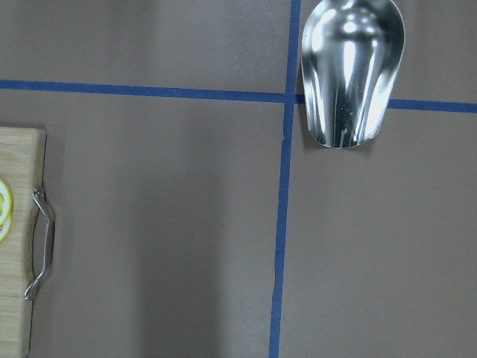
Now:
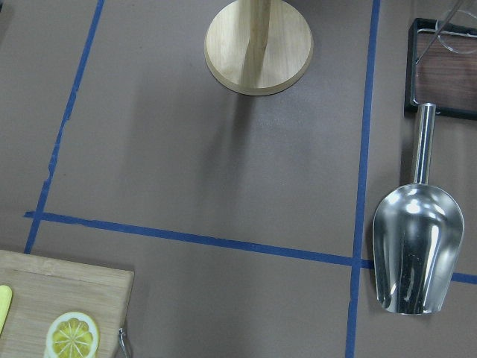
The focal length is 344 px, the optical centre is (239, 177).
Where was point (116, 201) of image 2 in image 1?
[15, 56]
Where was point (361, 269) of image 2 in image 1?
[296, 105]
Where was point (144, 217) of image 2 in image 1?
[49, 70]
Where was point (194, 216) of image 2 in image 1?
[104, 64]
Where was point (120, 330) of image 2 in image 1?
[34, 189]
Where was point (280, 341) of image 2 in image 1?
[209, 188]
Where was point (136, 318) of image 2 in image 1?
[54, 179]
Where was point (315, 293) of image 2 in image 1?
[245, 135]
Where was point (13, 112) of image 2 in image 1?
out of view
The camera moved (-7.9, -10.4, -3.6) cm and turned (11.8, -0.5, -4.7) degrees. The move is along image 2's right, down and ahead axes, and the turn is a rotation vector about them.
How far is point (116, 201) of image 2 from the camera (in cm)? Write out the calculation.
Match in image 1: (15, 56)
Lens distortion: small
Without the rotation = (15, 56) rotated by (-11.8, 0.5, 4.7) degrees = (38, 115)
Disparity in y = 115 - 201 = -86 px
Pixels from centre = 115 - 177 = -62 px
Depth = (focal length * move down - pixels from centre * move ahead) / disparity = (344 * (-10.4) - (-62) * (-3.6)) / (-86) = (-3577.6 - 223.2) / (-86) = -3800.8 / (-86) = 44.2 cm
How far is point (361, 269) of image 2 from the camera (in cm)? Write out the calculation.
Match in image 1: (296, 105)
Lens distortion: small
Without the rotation = (296, 105) rotated by (-11.8, 0.5, 4.7) degrees = (301, 182)
Disparity in y = 182 - 269 = -87 px
Pixels from centre = 182 - 177 = 5 px
Depth = (focal length * move down - pixels from centre * move ahead) / disparity = (344 * (-10.4) - 5 * (-3.6)) / (-87) = (-3577.6 - (-18)) / (-87) = -3559.6 / (-87) = 40.9 cm
